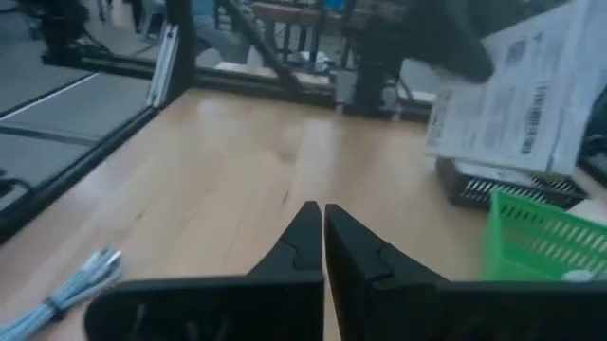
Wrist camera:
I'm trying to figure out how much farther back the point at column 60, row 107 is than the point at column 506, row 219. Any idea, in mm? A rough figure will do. Approx. 1704 millimeters.
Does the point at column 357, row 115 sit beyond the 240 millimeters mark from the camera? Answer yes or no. Yes.
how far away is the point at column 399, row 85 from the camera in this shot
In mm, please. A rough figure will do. Approx. 579 millimeters.
